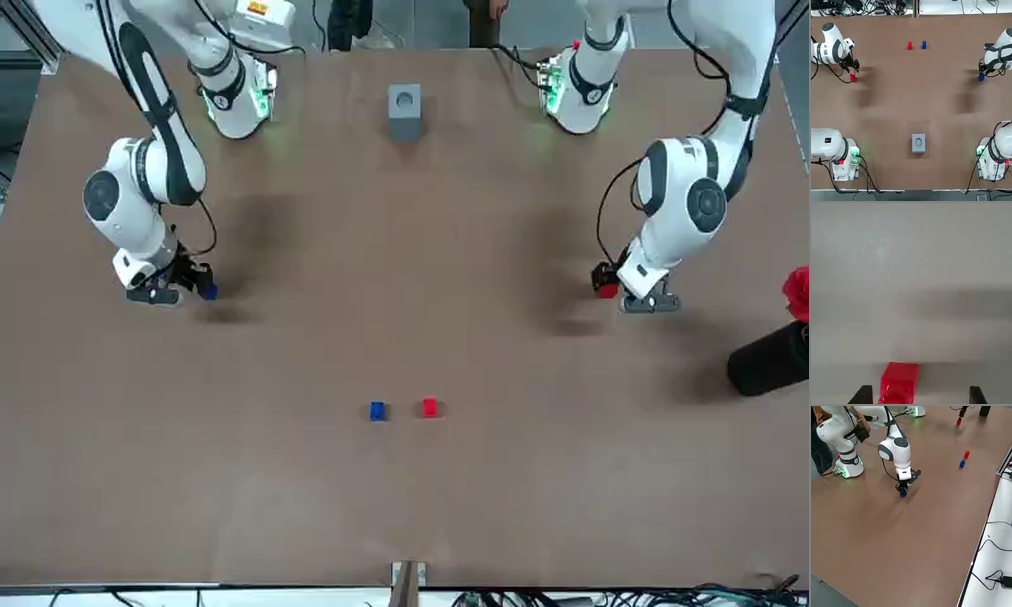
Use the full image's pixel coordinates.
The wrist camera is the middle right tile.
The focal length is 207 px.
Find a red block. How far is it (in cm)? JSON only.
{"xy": [898, 397], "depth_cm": 16.8}
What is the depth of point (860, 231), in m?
0.185
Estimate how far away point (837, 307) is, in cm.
20.1
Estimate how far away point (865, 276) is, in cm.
19.4
